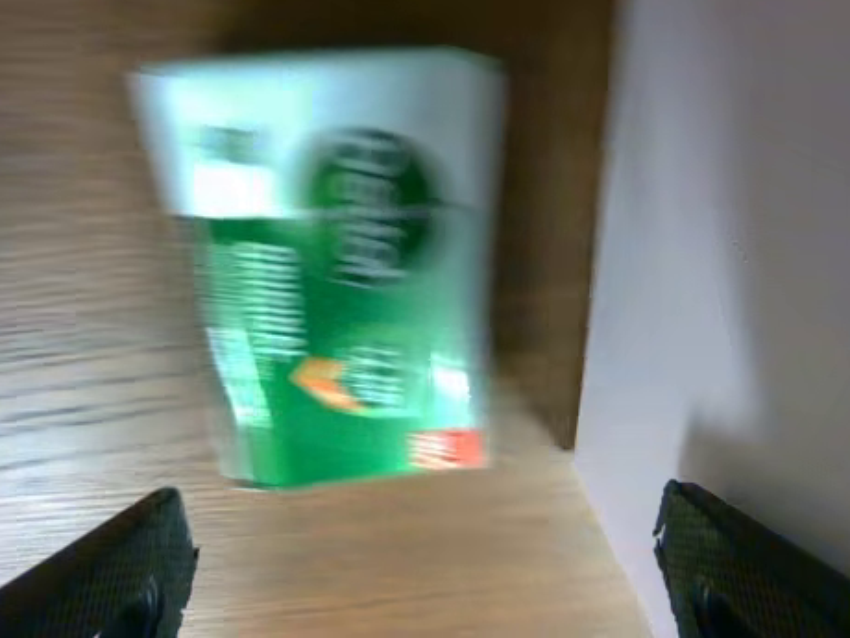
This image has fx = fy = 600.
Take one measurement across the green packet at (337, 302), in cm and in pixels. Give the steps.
Actual size ≈ 8.4 cm
Edges: (314, 54), (354, 477)
Size in the image = √((354 − 314)² + (477 − 54)²) = 425 px
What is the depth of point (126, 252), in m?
0.13
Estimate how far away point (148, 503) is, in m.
0.09
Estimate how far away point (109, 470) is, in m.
0.16
